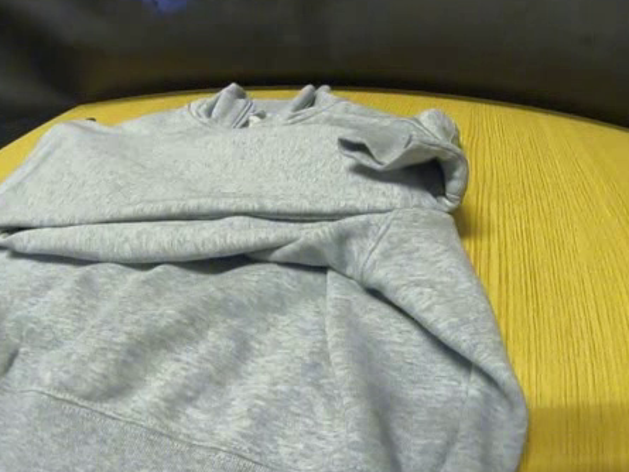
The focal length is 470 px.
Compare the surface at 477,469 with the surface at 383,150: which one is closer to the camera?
The surface at 477,469 sits closer.
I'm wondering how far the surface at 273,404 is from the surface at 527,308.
About 13.6 cm.
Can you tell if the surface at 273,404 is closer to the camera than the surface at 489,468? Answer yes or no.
No.
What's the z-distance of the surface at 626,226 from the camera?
Its depth is about 27.7 cm.
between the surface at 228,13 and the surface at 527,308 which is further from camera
The surface at 228,13 is the more distant one.
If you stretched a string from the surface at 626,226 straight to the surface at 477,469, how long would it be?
Straight line: 24.9 cm.
